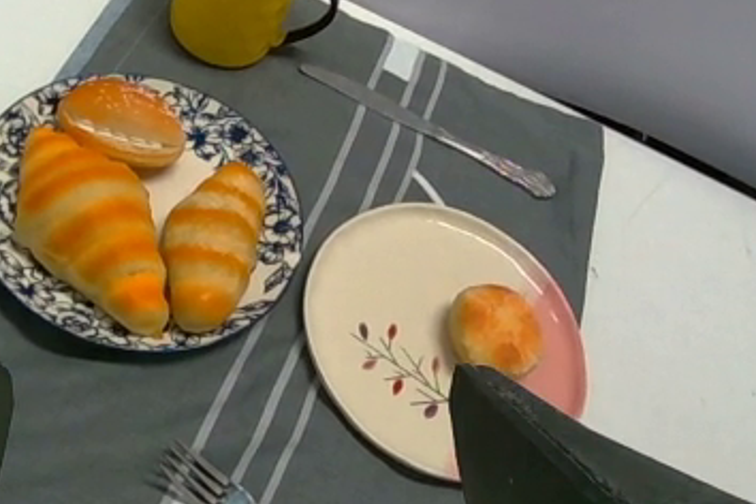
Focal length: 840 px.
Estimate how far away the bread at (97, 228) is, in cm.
50.8
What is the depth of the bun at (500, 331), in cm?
55.1
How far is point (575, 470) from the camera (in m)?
0.094
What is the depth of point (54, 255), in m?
0.491
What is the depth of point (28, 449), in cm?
45.8
